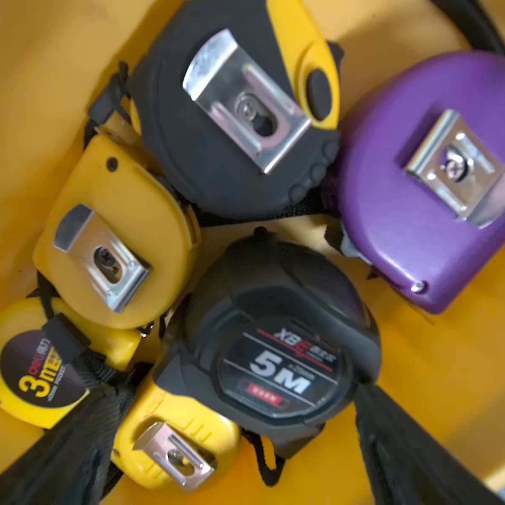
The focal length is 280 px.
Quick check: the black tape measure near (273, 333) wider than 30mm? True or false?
true
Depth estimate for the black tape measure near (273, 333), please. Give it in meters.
roughly 0.088m
